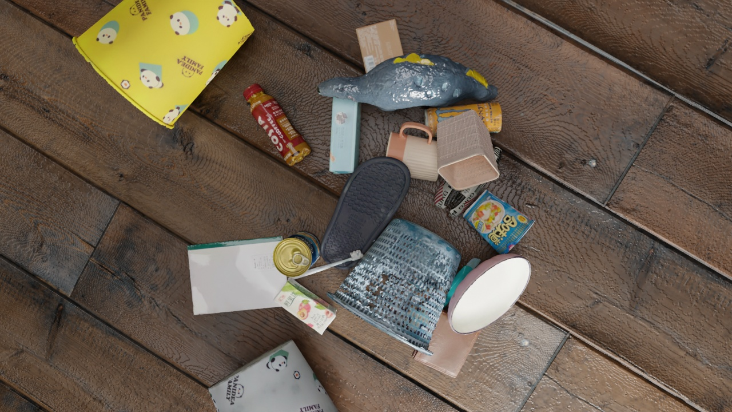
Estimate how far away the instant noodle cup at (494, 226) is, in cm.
101.5
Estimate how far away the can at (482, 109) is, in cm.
102.5
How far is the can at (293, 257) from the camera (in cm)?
104.4
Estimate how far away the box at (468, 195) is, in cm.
103.1
